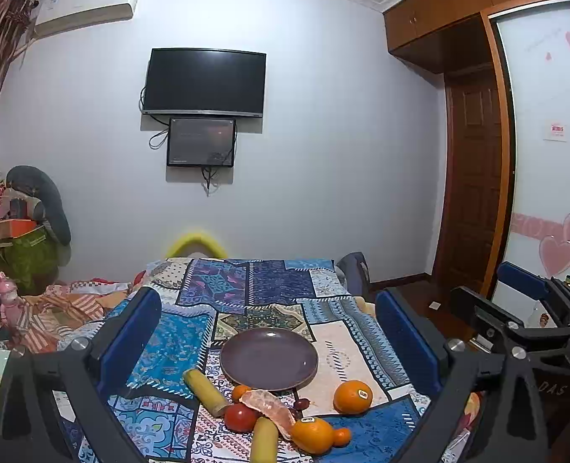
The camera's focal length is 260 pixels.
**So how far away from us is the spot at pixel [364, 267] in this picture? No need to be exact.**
174 centimetres.

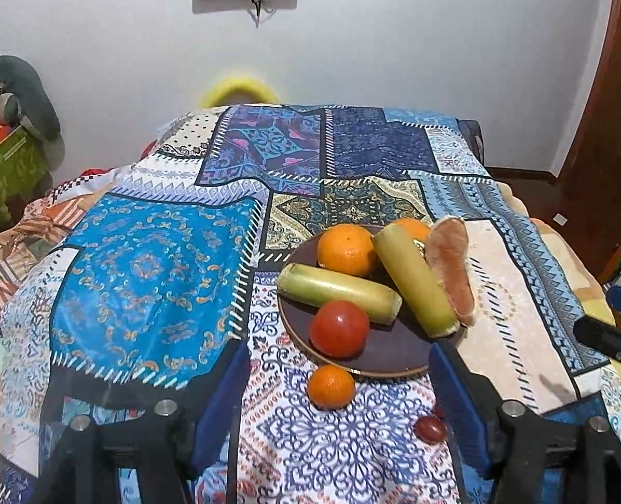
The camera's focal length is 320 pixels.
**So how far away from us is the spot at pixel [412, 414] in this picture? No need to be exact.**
23 centimetres.

